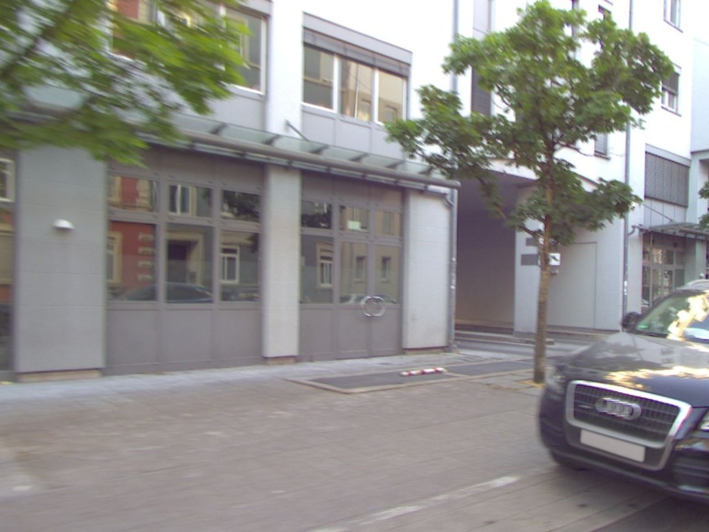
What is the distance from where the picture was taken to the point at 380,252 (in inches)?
603

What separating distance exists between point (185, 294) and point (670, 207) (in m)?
17.8

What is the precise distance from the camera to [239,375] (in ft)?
30.4

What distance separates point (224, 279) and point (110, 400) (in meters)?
3.60

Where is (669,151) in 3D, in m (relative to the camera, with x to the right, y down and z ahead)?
(10.82, -3.76, 21.02)

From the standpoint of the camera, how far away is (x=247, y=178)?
10.9 m

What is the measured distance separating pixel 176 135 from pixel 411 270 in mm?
8825

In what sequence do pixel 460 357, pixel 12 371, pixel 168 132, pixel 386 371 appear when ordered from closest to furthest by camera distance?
pixel 168 132 → pixel 12 371 → pixel 386 371 → pixel 460 357

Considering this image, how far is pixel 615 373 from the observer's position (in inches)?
162

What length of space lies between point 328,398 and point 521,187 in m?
11.4

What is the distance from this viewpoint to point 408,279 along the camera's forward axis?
1303 cm

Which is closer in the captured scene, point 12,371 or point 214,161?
point 12,371

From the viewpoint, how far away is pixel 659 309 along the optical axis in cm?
554

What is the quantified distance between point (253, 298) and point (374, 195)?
3371mm

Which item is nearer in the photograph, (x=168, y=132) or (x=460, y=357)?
(x=168, y=132)

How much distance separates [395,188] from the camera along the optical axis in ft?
42.6

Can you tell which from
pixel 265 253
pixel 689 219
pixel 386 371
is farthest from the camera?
pixel 689 219

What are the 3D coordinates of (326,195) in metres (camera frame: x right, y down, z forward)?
(-0.53, -1.29, 11.90)

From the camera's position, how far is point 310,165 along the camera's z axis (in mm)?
11290

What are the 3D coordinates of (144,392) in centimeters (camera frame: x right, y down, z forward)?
(-261, 152, 777)

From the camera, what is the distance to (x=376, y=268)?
608 inches

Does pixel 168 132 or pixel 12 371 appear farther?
pixel 12 371

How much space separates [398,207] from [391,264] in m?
2.31
